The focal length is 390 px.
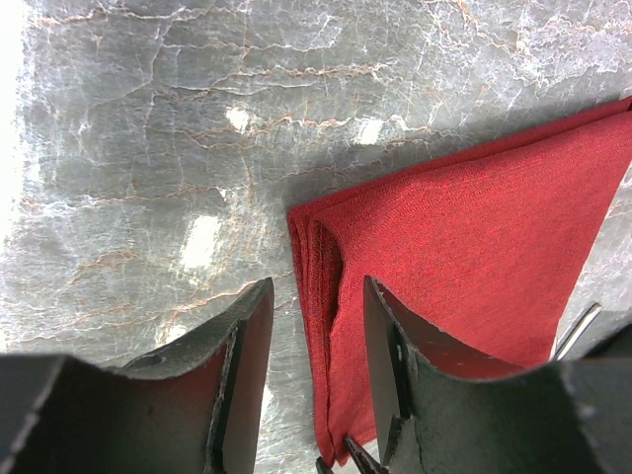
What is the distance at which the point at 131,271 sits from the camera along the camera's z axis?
0.529 feet

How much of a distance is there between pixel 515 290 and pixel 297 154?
0.764 ft

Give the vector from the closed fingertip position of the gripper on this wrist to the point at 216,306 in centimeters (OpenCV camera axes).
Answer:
(-5.0, 1.5, 4.1)

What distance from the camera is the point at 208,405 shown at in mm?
67

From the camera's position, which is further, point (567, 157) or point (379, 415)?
point (567, 157)

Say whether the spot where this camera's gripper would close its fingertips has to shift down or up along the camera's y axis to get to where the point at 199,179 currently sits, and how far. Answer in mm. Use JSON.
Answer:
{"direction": "up", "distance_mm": 42}

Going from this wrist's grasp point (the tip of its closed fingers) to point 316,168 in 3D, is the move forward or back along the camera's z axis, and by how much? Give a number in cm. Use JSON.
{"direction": "forward", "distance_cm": 2.7}

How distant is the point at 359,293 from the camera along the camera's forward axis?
0.726ft

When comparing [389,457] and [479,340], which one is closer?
[389,457]

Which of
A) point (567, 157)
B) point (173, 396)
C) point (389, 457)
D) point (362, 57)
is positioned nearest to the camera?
point (173, 396)

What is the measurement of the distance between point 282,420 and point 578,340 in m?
0.38

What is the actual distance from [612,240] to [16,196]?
0.44m

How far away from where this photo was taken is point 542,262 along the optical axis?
30.4 cm

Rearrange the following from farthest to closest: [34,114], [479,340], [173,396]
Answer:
[479,340] → [34,114] → [173,396]

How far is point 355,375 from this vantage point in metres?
0.27

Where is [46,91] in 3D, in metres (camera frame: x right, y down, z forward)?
(-0.085, -0.046, 0.119)

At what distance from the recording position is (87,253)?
14.9 cm

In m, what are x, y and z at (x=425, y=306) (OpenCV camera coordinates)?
(0.070, 0.046, 0.263)

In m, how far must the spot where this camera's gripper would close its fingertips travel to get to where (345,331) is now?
0.09

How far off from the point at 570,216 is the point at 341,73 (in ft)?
0.71

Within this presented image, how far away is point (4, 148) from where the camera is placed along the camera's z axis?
12.1 centimetres

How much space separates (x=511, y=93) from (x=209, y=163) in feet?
0.53

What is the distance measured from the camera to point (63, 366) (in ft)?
0.11

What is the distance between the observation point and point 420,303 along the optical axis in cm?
25.8

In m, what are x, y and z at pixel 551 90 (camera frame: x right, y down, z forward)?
(0.131, -0.085, 0.219)

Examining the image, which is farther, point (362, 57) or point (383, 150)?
point (383, 150)

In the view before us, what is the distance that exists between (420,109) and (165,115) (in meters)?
0.12
